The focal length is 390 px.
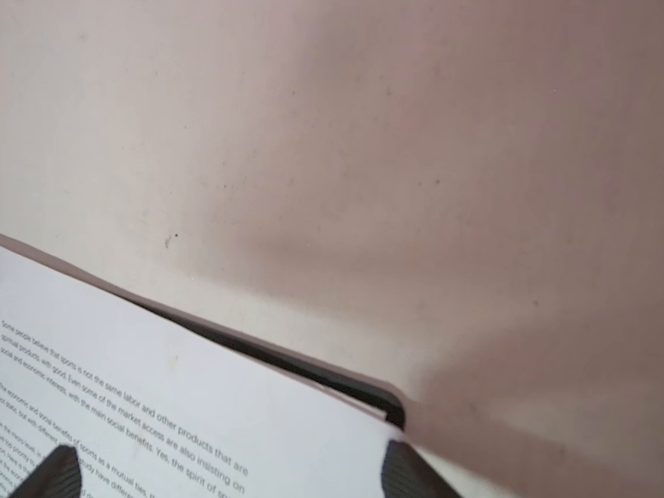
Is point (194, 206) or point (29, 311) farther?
point (29, 311)

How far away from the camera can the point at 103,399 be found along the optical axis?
14.5 cm

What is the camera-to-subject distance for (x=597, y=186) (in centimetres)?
9.8

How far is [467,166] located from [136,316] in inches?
4.62

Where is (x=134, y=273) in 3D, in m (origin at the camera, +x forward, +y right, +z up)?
(0.136, -0.075, -0.009)

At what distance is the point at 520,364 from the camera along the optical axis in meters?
0.10

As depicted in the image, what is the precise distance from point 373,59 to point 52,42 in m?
0.13

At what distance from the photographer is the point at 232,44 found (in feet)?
0.39

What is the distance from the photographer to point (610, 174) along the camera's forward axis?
98 millimetres

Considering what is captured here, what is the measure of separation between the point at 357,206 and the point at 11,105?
16.5 centimetres

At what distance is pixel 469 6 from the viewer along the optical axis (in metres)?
0.10

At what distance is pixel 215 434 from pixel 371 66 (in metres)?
0.12

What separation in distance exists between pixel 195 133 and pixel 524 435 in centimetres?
11.7

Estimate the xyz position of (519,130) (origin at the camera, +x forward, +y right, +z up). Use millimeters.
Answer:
(101, 39, 25)

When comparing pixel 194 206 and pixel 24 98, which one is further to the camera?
pixel 24 98

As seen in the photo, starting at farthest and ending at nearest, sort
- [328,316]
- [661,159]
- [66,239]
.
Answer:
[66,239] > [328,316] > [661,159]

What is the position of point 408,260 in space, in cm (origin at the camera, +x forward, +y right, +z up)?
(10.9, 1.8, -0.3)

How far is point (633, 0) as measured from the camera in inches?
3.72

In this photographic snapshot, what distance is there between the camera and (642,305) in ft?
0.32

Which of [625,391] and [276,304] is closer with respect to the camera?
[625,391]

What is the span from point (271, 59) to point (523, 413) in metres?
0.11

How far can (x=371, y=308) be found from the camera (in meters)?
0.11

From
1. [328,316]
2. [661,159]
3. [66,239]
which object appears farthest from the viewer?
[66,239]
